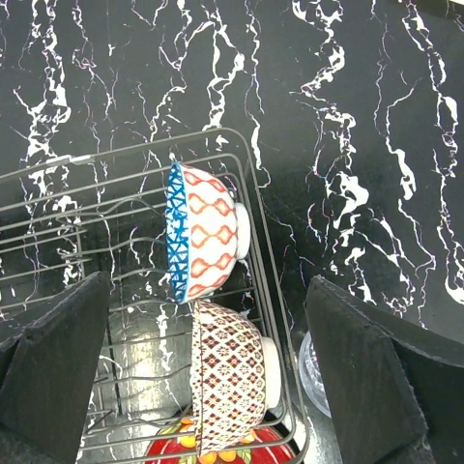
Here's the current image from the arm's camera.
Query: Moving the dish rack @ <41, 232> toward the beige patterned bowl @ <236, 384>: is that a move to the left or to the right in this view?
A) left
B) right
Result: B
Query: Destination is the dish rack @ <41, 232>. Moving the beige patterned bowl @ <236, 384> there: closer to the camera or farther from the camera?
A) farther
B) closer
Result: A
Query: Compared to the beige patterned bowl @ <236, 384>, is the dish rack @ <41, 232> down or up on screen?
A) up
B) down
Result: A
